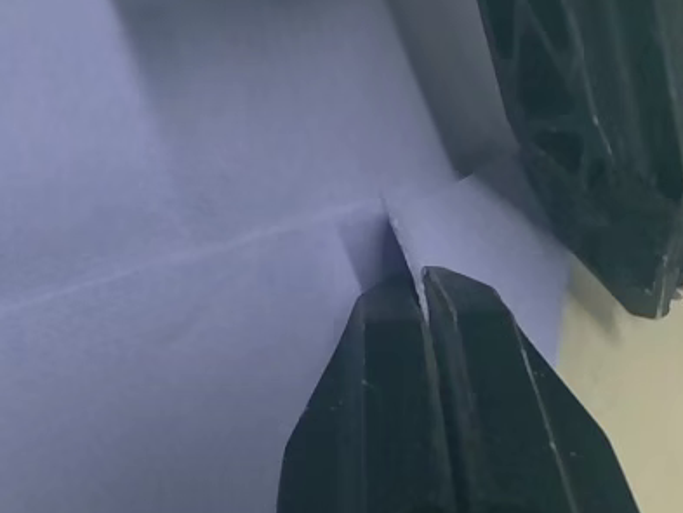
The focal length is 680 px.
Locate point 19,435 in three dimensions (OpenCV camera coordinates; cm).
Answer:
(-3.6, 2.0, 7.8)

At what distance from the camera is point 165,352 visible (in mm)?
86

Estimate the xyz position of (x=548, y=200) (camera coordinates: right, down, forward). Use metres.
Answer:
(0.034, -0.009, 0.111)

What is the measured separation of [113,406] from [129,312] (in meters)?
0.011

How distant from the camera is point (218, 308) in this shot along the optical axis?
0.294 ft

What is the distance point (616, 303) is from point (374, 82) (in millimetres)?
58

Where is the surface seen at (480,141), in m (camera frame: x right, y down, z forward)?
(0.024, -0.020, 0.114)

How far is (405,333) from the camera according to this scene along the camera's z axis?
0.074 m

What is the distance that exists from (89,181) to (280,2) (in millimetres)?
40

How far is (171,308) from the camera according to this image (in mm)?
87

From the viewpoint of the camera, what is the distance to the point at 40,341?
0.080m

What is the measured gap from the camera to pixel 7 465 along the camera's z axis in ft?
0.253

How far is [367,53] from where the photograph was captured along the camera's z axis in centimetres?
10.8

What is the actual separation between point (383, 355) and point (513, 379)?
0.044 feet

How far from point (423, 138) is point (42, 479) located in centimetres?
7.1

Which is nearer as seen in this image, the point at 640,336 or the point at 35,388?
the point at 35,388

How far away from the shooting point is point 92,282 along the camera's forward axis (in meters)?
0.084

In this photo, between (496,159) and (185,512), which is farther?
(496,159)

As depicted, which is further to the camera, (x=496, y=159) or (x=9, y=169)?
(x=496, y=159)

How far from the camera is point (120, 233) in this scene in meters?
0.086

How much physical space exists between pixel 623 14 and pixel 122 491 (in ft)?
0.272
